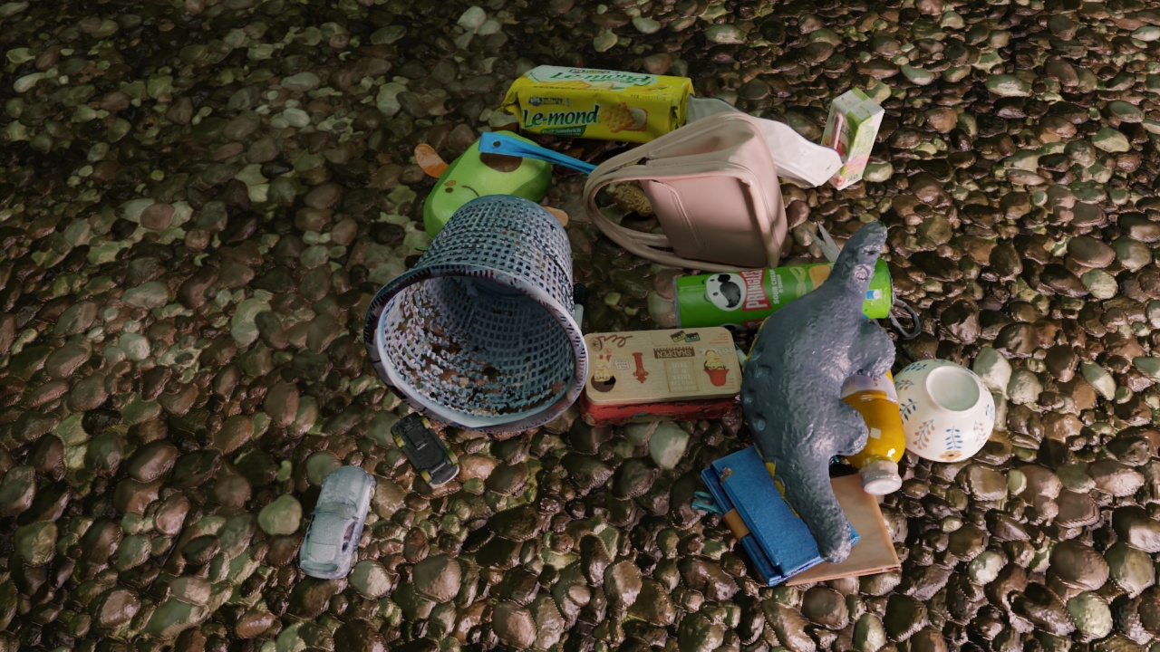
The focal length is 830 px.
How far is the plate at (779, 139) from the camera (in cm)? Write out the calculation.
Edges: (688, 100), (832, 176)
Real span ≈ 19.9 cm
Span in pixels = √((832 - 688)² + (176 - 100)²) = 163 px
Distance = focal length × real span / span in pixels = 830 × 19.9 / 163 = 101.3 cm
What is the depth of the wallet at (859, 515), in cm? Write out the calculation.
Edges: (858, 473), (785, 584)
Real span ≈ 13.3 cm
Span in pixels = √((858 - 785)² + (584 - 473)²) = 133 px
Distance = focal length × real span / span in pixels = 830 × 13.3 / 133 = 83.0 cm
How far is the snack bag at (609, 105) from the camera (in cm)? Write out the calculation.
Edges: (505, 96), (686, 112)
Real span ≈ 24.0 cm
Span in pixels = √((686 - 505)² + (112 - 96)²) = 182 px
Distance = focal length × real span / span in pixels = 830 × 24.0 / 182 = 109.5 cm
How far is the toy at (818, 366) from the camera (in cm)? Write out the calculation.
Edges: (885, 227), (814, 541)
Real span ≈ 32.2 cm
Span in pixels = √((885 - 814)² + (541 - 227)²) = 322 px
Distance = focal length × real span / span in pixels = 830 × 32.2 / 322 = 83.0 cm
